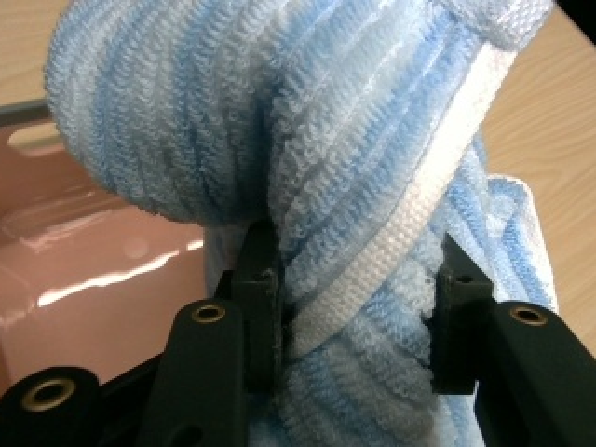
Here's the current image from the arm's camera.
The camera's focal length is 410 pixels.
Question: Could you estimate how far point (360, 194) is from the camera in inches? Reply in plain English.
Answer: The depth is 2.9 inches.

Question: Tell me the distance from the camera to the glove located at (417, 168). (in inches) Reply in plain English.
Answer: I can't find the glove in this picture.

Question: i need the depth for the towel located at (351, 187)
(in inches) Reply in plain English.
Answer: 2.9 inches.

Question: Locate the tub and estimate the distance from the camera (inches).
Answer: (53, 280), 10.4 inches

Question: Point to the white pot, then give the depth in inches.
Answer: I can't see the white pot here.

Question: Could you check if point (274, 233) is closer to the camera than 3 inches?
Answer: no

